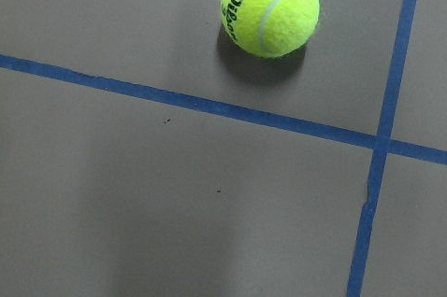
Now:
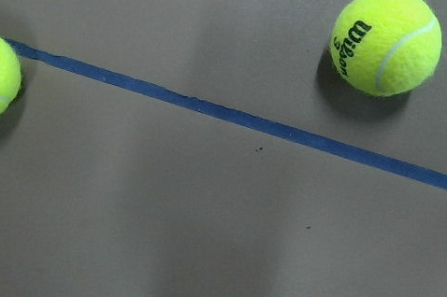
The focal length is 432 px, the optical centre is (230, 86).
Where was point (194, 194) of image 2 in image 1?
[106, 171]
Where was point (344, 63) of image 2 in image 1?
[231, 28]
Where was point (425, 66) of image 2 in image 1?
[302, 23]
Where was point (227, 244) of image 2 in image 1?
[142, 215]
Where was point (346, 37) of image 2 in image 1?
[229, 3]
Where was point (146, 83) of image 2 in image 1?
[52, 67]
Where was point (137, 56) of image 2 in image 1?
[42, 41]
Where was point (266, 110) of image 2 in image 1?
[171, 83]
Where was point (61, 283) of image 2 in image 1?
out of view
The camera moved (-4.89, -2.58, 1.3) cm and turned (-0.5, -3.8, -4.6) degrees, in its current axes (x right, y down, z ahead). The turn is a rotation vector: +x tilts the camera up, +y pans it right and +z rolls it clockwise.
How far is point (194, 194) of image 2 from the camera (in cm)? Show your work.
Match in image 1: (106, 171)
Lens distortion: small
Corrected for the turn = (106, 171) rotated by (0.5, 3.8, 4.6) degrees = (131, 157)
Disparity in x = 131 − 194 = -63 px
Pixels from centre = 131 − 230 = -99 px
Depth = (focal length × move right − pixels from centre × move ahead) ÷ disparity = (432 × (-4.89) − (-99) × 1.3) ÷ (-63) = (-2112.48 − (-128.7)) ÷ (-63) = -1983.78 ÷ (-63) = 31.5 cm
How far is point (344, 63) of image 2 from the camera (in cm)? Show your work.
Match in image 1: (231, 28)
Lens distortion: small
Corrected for the turn = (231, 28) rotated by (0.5, 3.8, 4.6) degrees = (265, 25)
Disparity in x = 265 − 344 = -79 px
Pixels from centre = 265 − 230 = 35 px
Depth = (focal length × move right − pixels from centre × move ahead) ÷ disparity = (432 × (-4.89) − 35 × 1.3) ÷ (-79) = (-2112.48 − 45.5) ÷ (-79) = -2157.98 ÷ (-79) = 27.3 cm
